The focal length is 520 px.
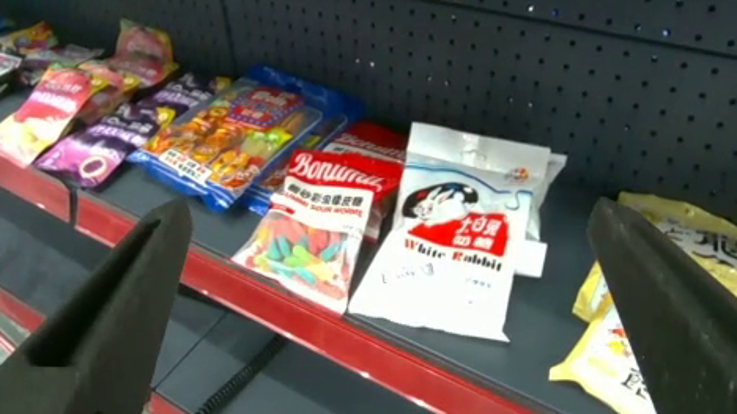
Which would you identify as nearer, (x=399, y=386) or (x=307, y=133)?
(x=399, y=386)

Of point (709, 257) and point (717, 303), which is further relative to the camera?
point (709, 257)

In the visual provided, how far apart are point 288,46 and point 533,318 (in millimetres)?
466

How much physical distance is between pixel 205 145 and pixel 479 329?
14.60 inches

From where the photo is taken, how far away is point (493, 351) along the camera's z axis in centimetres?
43.7

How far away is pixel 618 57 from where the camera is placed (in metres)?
0.513

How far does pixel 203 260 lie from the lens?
0.525 metres

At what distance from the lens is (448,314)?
44.7 centimetres

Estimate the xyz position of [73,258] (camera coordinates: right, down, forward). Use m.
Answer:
(-0.596, 0.106, 1.025)

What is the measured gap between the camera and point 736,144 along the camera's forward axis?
50.9 centimetres

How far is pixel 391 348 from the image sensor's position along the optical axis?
0.448 m

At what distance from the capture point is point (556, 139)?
59.4cm

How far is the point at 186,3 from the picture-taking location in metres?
0.746

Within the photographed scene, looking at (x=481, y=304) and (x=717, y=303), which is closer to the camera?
(x=717, y=303)

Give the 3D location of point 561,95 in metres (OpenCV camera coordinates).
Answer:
(0.204, -0.116, 0.562)

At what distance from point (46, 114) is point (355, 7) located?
16.81 inches

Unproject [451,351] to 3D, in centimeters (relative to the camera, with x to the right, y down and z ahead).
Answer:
(7.1, 12.4, 43.7)

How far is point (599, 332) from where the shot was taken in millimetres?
424

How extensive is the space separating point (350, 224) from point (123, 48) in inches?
23.21

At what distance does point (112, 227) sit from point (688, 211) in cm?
62.7

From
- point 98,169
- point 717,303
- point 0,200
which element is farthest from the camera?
point 0,200

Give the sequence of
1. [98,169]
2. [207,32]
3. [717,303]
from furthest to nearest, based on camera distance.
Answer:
[207,32], [98,169], [717,303]

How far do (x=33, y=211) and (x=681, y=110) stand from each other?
120.1 cm
